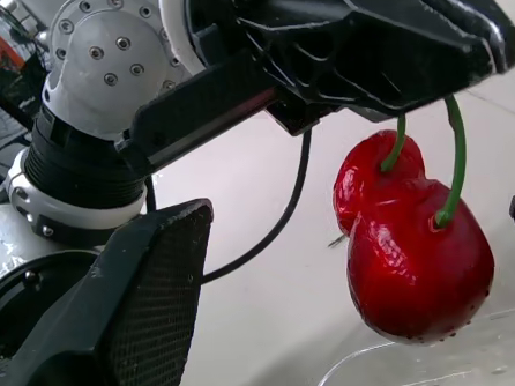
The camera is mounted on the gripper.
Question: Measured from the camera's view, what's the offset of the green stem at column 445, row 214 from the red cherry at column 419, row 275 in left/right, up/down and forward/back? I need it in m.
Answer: right 0.005, up 0.011 and forward 0.003

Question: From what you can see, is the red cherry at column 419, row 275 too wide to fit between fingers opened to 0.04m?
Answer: no

